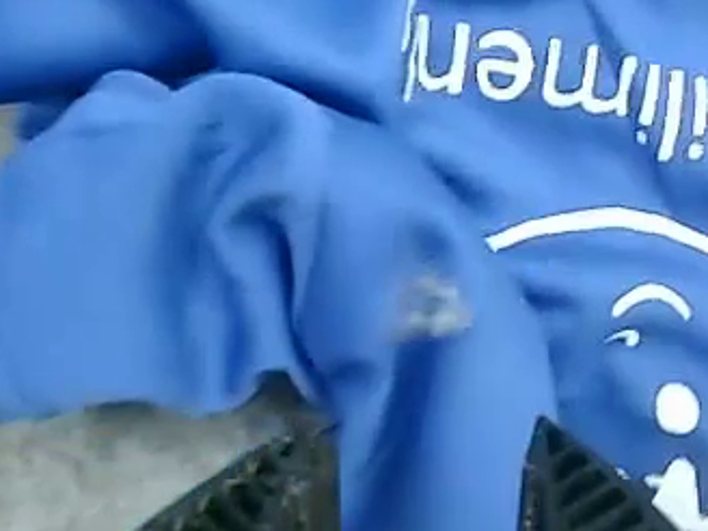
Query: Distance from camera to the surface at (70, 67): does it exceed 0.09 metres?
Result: yep
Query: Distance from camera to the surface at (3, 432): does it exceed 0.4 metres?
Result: nope
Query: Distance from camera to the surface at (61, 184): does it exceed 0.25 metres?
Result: nope
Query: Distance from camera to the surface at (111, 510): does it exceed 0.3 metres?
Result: nope
